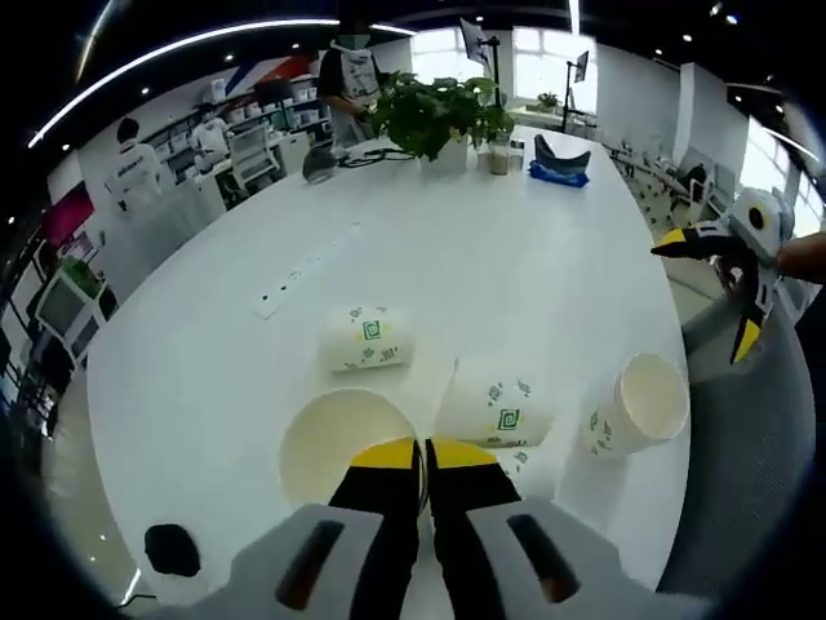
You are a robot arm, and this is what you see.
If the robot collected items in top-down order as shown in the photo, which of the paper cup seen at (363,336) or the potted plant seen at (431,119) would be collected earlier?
The potted plant
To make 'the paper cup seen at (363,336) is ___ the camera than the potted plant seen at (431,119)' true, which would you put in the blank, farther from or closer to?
Closer to
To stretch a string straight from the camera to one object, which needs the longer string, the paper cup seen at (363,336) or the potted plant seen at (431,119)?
The potted plant
